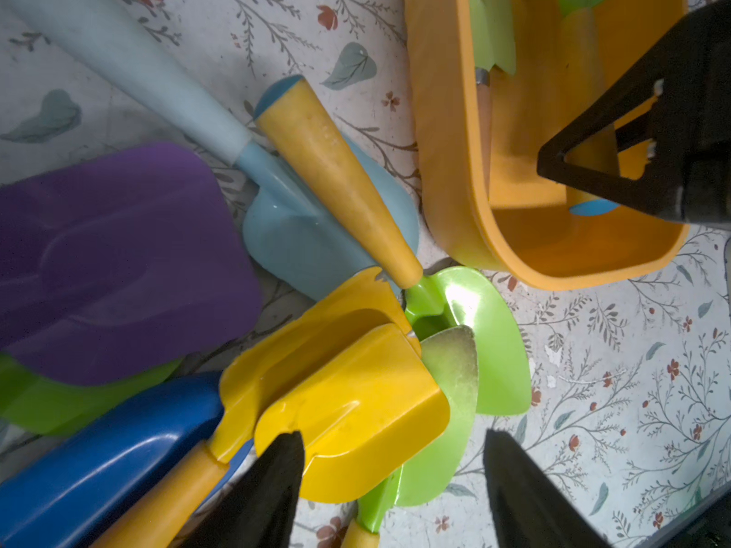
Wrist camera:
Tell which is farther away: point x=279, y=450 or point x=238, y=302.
point x=238, y=302
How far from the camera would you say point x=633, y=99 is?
12.1 centimeters
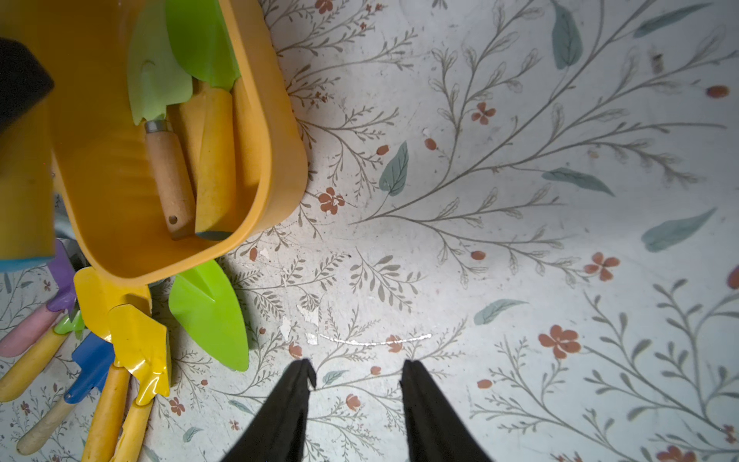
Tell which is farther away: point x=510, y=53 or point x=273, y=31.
point x=273, y=31
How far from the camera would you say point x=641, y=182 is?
13.9 centimeters
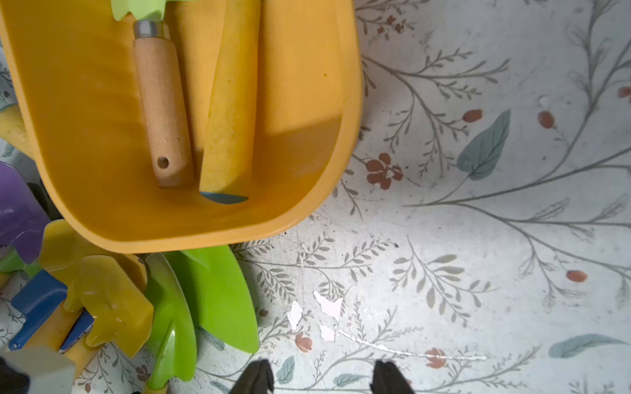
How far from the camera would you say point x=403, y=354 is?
16.9 centimeters
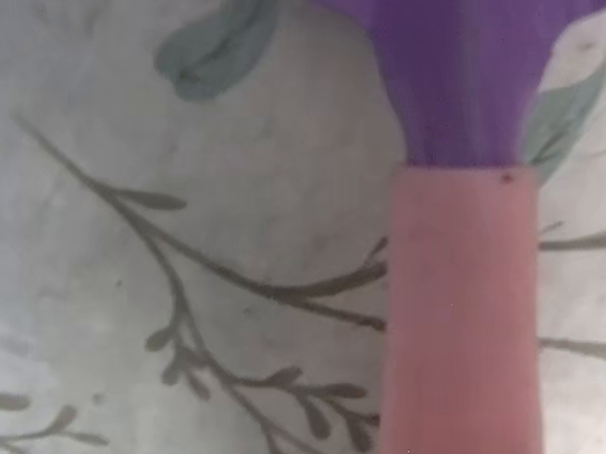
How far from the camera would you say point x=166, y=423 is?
10.7 centimeters
